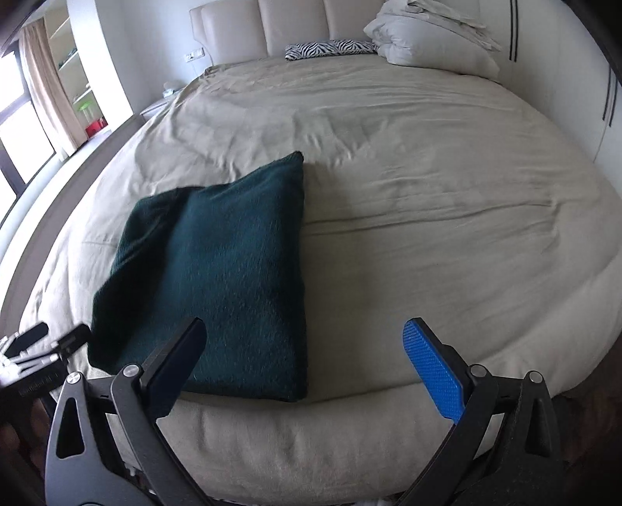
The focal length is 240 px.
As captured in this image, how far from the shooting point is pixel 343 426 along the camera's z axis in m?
0.191

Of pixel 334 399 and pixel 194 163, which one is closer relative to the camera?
pixel 334 399

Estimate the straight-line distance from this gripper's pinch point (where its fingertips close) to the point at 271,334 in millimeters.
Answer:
114

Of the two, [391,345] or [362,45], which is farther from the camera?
[362,45]

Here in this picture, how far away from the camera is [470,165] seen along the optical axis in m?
0.408

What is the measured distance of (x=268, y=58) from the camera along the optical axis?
1.365 meters

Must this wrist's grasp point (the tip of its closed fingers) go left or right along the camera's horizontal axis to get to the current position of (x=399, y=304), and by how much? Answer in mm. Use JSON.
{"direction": "right", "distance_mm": 106}

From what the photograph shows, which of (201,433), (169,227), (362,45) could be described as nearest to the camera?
(201,433)

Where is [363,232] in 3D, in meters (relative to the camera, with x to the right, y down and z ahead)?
(0.078, -0.025, 0.332)

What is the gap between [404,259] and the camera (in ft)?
0.987

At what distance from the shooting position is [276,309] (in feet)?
0.779

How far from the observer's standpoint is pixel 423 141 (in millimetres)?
470

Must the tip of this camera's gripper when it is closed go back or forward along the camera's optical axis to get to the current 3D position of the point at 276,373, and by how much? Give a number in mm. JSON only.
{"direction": "forward", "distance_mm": 75}

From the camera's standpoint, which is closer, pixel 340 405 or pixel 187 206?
pixel 340 405

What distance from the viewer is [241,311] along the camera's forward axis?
0.242 meters

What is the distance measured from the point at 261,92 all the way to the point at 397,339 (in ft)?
3.109

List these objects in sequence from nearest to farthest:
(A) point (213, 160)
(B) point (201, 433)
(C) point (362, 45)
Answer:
(B) point (201, 433) → (A) point (213, 160) → (C) point (362, 45)

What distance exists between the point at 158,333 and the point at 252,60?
1.964 metres

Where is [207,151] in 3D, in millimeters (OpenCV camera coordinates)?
(-251, -244, 528)

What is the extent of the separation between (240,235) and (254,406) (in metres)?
0.205

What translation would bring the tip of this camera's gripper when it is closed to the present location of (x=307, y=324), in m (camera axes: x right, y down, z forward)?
(-0.002, 0.047, 0.133)

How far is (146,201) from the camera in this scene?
1.175 feet

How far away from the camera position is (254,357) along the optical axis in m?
0.214

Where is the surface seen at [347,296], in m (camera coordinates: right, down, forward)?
(0.046, 0.054, 0.279)

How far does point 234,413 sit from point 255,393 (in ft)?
0.160

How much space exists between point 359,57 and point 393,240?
1.444 m

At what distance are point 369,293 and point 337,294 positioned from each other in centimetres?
3.9
